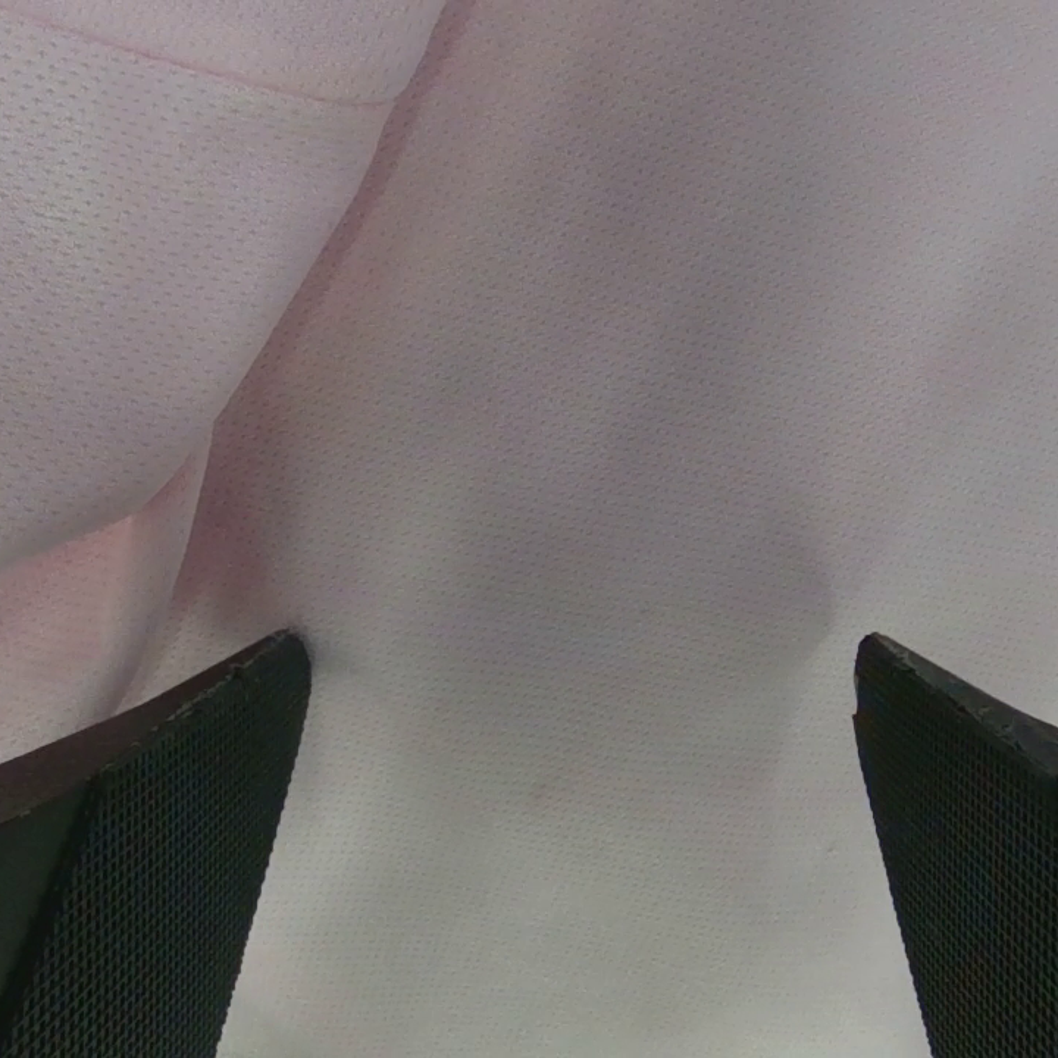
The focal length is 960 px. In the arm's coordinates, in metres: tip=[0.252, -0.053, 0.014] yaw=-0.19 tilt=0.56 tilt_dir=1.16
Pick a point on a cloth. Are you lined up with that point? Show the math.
Cloth: at (591, 350)
Where the gripper would land: (570, 633)
Gap right in the image ≈ 0.002 m
Gap up in the image ≈ 0.047 m
Image right, in the arm's axes = (cos(yaw), sin(yaw)) = (cos(-0.19), sin(-0.19)) = (0.982, -0.189)
Image up, in the arm's axes = (-sin(yaw), cos(yaw)) = (0.189, 0.982)
Move = gap right × image right + gap up × image up = 0.002 × (0.982, -0.189) + 0.047 × (0.189, 0.982) = (0.011, 0.046) m
New position = tip + move = (0.252, -0.053) + (0.011, 0.046) = (0.263, -0.007) m
Distance to move = √(0.011² + 0.046²) = 0.047 m
Lined up (within 0.02 m)? 0.047 ≥ 0.02, so no
